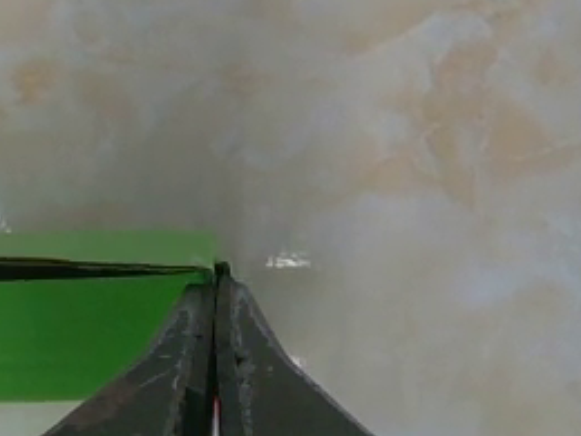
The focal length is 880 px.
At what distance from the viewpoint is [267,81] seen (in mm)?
245

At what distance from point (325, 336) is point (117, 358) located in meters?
0.089

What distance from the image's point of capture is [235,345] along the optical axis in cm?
11.3

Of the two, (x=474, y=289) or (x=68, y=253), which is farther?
(x=474, y=289)

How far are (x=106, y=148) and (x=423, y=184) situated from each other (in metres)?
0.090

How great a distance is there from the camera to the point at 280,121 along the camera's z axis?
0.797 feet

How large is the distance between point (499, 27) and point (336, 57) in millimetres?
44

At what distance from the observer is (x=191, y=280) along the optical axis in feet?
0.500

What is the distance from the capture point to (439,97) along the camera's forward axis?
238 millimetres

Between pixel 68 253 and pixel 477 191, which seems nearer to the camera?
pixel 68 253

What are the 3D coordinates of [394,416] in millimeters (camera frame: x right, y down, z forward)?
(27, 51, 231)

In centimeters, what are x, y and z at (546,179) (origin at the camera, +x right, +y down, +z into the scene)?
(6.6, -1.0, 23.2)

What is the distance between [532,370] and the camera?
0.227 metres

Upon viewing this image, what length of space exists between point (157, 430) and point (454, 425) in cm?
15.7

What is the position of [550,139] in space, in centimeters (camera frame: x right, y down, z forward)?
(6.8, -2.1, 23.3)

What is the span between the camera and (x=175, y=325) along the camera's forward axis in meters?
0.120

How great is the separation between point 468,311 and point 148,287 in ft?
0.346

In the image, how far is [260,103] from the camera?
24.4 centimetres

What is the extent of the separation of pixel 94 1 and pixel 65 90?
0.028 m

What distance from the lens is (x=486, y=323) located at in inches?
9.07
